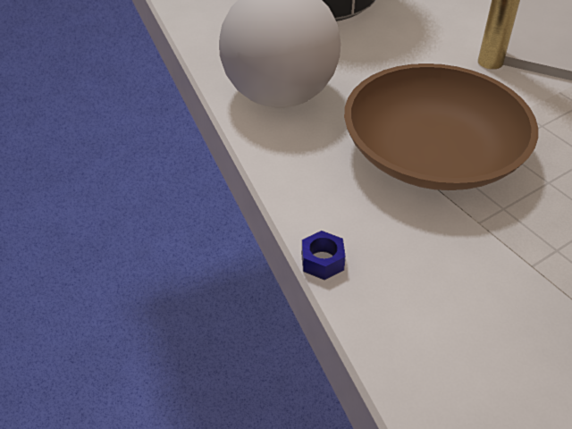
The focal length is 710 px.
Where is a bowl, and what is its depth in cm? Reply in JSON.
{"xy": [441, 126], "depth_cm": 33.0}
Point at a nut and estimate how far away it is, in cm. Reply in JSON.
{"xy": [325, 246], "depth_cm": 27.9}
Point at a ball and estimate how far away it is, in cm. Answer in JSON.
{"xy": [280, 49], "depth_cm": 30.6}
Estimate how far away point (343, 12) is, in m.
0.395
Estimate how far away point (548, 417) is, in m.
0.232
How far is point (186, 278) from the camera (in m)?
1.098
